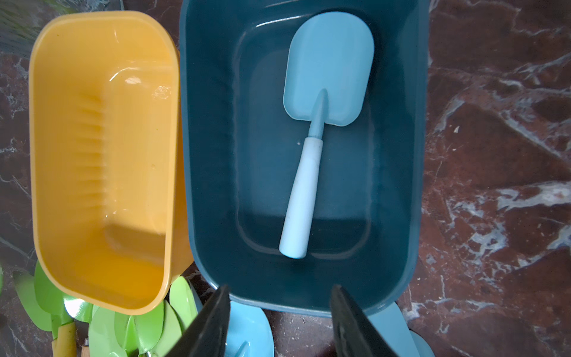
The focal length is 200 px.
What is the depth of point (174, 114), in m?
0.160
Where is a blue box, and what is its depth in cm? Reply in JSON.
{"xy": [216, 154], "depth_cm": 18.9}
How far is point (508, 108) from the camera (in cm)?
16.3
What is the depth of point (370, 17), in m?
0.168
